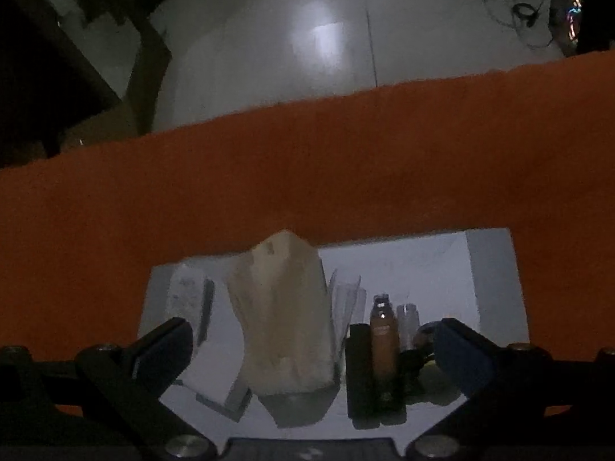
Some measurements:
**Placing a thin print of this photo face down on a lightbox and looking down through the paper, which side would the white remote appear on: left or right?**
Right

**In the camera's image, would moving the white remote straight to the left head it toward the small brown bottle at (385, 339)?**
No

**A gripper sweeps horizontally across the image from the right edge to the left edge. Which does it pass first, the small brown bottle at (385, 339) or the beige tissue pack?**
The small brown bottle

